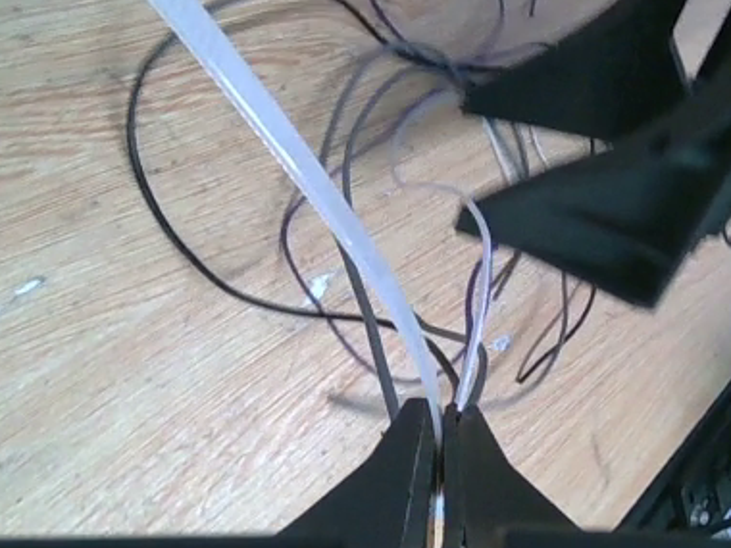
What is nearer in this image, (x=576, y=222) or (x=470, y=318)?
(x=576, y=222)

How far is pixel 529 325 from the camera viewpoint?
39.2 centimetres

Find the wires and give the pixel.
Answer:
(479, 285)

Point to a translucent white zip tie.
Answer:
[274,125]

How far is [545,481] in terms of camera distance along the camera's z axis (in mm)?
408

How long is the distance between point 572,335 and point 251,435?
0.675ft

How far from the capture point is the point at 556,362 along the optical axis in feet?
1.34

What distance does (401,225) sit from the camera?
1.091ft

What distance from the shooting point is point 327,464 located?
31.3 centimetres

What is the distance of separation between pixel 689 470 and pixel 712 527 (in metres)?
0.06

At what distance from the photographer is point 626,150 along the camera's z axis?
0.820 ft

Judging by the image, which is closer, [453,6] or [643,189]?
[643,189]

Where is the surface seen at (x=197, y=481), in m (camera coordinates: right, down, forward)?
(-0.061, 0.076, 0.276)

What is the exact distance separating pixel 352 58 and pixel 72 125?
0.379 feet

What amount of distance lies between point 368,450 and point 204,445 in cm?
7.8

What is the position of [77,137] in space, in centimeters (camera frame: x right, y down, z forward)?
(-8.9, -4.2, 24.8)

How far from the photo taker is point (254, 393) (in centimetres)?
29.0

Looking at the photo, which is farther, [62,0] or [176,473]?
[176,473]

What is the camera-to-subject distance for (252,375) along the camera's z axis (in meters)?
0.29
